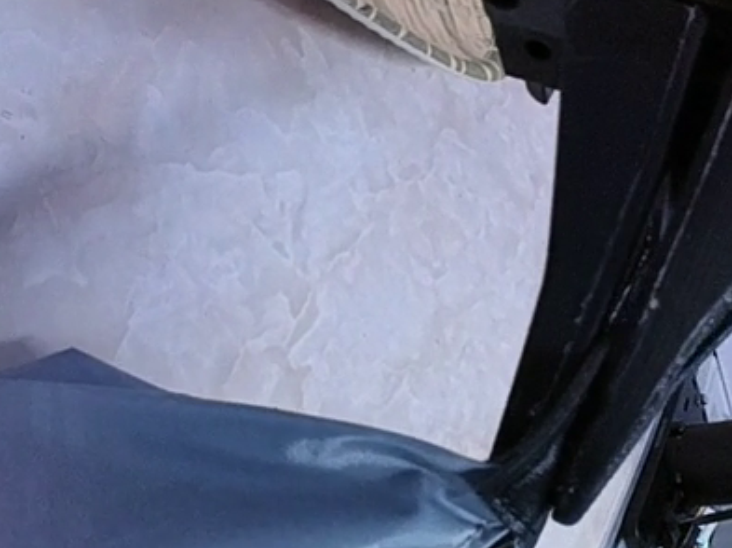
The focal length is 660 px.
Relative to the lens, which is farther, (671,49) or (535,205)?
(535,205)

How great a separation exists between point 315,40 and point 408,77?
0.06 meters

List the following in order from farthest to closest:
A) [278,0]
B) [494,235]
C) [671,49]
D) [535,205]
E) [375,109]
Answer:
[535,205]
[494,235]
[375,109]
[278,0]
[671,49]

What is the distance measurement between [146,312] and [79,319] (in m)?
0.02

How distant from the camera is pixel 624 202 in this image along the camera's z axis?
8.6 centimetres

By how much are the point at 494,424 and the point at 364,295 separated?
94mm

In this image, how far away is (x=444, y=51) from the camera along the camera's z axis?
11.22 inches

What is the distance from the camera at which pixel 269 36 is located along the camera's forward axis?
0.776ft

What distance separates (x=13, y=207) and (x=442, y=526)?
0.14 m

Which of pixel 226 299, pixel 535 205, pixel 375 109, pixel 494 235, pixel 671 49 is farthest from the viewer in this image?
pixel 535 205

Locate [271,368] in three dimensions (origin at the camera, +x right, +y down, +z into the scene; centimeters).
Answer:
(-3.0, 3.0, 20.6)

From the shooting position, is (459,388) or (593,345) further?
(459,388)

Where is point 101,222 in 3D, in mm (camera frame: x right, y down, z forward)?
(-74, -14, 174)

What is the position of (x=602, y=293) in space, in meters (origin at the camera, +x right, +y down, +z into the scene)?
(0.032, 0.003, 0.086)

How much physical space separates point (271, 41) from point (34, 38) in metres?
0.10

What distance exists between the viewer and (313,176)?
23.9 centimetres

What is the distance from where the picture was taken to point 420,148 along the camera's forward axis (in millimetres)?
292

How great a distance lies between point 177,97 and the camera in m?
0.20

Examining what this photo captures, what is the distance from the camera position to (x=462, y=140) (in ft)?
1.06

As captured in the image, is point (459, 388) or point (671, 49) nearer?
point (671, 49)

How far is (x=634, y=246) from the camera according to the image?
0.09m

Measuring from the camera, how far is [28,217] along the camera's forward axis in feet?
0.52

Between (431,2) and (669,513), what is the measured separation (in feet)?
1.16
